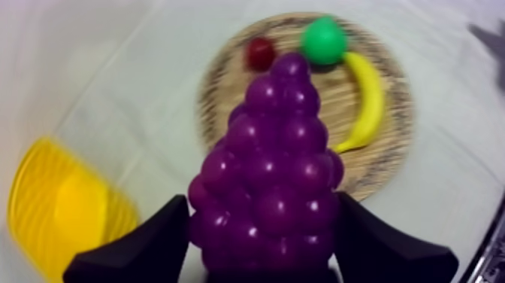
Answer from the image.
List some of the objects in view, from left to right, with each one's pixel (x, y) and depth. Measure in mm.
1. yellow plastic basket: [59, 209]; 463 mm
2. red toy fruit: [261, 52]; 417 mm
3. green toy fruit: [323, 41]; 387 mm
4. round woven placemat: [368, 168]; 376 mm
5. yellow banana: [370, 118]; 367 mm

